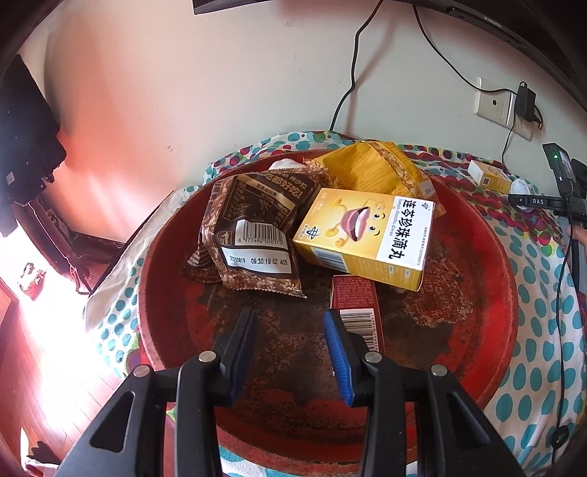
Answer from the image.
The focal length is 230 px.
depth reading for point (221, 127): 45.6 centimetres
z offset point (342, 159) from point (394, 172): 2.7 centimetres
3D distance between point (394, 172) and point (135, 341): 26.8 centimetres
point (102, 247) z-depth: 111.7 centimetres
more distant: point (433, 199) or point (135, 341): point (433, 199)
